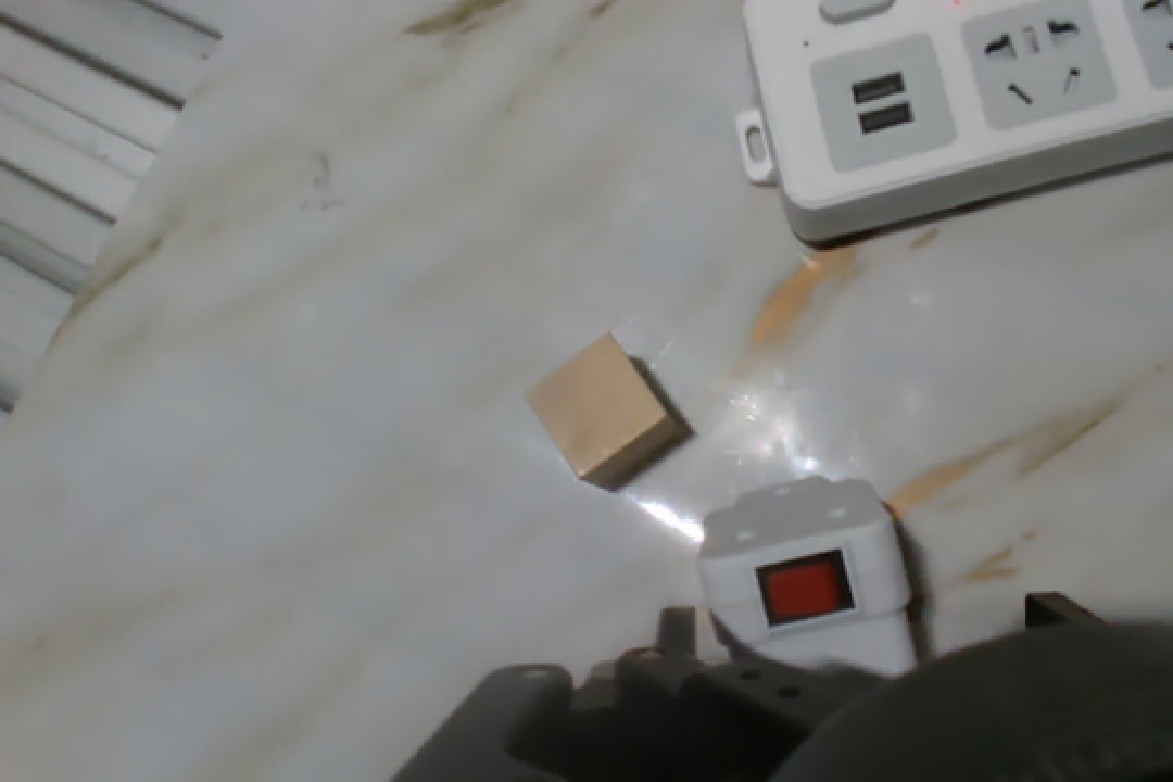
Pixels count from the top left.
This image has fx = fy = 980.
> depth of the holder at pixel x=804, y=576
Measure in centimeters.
It's 20.7 cm away.
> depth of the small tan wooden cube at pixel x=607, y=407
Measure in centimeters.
It's 26.7 cm away.
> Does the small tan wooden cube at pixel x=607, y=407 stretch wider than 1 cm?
yes
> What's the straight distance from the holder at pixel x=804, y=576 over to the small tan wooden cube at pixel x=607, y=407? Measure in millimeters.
I'd say 84 mm.
